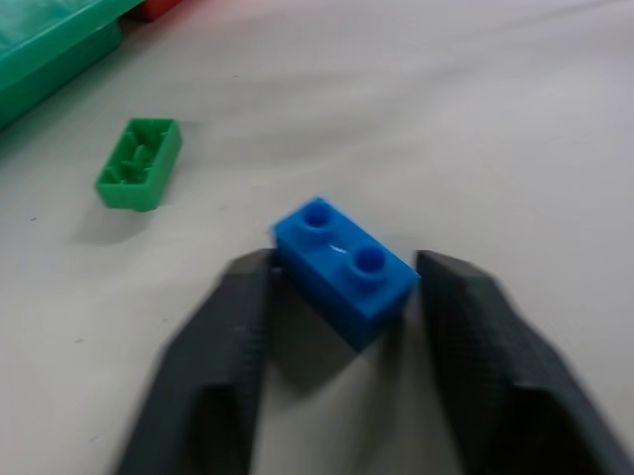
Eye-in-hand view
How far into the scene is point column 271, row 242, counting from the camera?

116 millimeters

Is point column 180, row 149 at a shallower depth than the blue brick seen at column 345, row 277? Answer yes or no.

No

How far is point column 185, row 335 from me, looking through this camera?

78 millimeters

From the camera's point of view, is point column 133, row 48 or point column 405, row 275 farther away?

Point column 133, row 48

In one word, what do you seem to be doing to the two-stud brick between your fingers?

Grasping

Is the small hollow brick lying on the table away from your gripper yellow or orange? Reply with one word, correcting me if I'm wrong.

Green

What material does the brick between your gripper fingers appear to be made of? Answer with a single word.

Plastic

